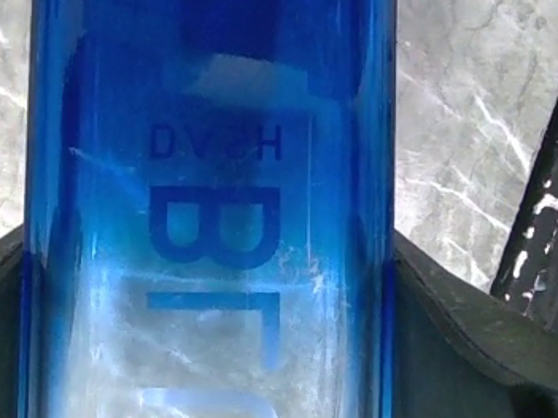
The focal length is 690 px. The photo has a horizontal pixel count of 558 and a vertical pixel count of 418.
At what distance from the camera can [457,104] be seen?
216mm

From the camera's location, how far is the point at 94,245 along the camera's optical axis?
0.100m

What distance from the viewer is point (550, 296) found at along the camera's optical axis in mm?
241

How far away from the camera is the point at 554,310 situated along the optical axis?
0.242 metres

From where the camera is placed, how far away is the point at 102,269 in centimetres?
10.1

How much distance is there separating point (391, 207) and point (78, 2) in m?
0.057

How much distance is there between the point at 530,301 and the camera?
0.787ft

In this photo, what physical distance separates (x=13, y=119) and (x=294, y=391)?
0.134 meters

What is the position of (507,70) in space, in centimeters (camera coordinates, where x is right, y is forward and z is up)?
(7.2, 21.5, 4.4)

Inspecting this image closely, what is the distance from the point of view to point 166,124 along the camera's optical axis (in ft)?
0.326

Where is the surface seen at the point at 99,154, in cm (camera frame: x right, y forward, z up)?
(-2.6, 9.9, 0.8)

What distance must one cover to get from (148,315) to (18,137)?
119 millimetres

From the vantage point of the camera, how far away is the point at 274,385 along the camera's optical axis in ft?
0.343

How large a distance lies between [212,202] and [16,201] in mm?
125

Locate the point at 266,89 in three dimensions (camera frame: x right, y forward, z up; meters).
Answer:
(-0.002, 0.100, 0.018)

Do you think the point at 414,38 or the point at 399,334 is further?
the point at 414,38

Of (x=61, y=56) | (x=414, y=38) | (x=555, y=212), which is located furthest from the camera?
(x=555, y=212)

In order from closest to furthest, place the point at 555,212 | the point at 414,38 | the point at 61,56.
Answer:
the point at 61,56, the point at 414,38, the point at 555,212

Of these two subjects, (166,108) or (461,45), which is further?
(461,45)

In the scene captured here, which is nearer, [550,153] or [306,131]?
[306,131]

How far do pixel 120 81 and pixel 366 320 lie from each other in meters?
0.051

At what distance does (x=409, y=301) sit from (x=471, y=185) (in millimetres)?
128

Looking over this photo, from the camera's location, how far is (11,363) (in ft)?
0.339
